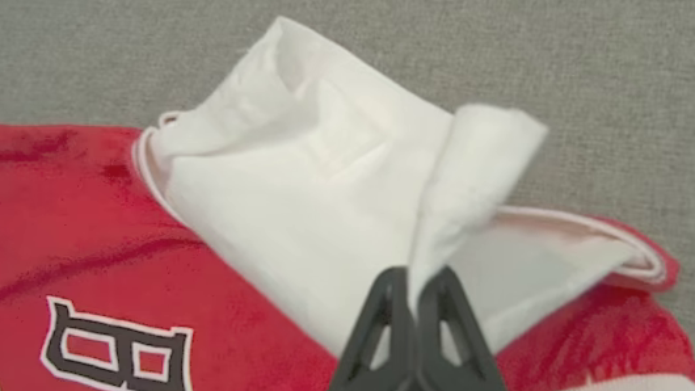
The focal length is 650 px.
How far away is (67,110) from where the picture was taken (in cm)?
29.9

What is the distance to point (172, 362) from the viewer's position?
219 mm

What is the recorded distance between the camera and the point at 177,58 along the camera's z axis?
0.951 ft

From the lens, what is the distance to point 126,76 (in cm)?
29.6

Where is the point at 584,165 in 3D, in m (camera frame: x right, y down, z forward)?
(0.077, -0.009, 0.205)

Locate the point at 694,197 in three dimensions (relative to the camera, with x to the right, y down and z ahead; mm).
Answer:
(106, 1, 190)

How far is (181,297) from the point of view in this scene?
227 mm

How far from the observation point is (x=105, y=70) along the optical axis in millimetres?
303

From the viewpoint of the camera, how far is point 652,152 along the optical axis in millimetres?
200

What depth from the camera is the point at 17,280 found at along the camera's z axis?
0.246m

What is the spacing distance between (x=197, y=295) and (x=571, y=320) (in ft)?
0.408

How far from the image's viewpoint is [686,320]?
0.175 meters

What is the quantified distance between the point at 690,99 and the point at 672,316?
76 mm

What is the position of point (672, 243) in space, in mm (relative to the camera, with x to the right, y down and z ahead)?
(97, 15, 185)

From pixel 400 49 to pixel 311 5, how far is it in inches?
1.99
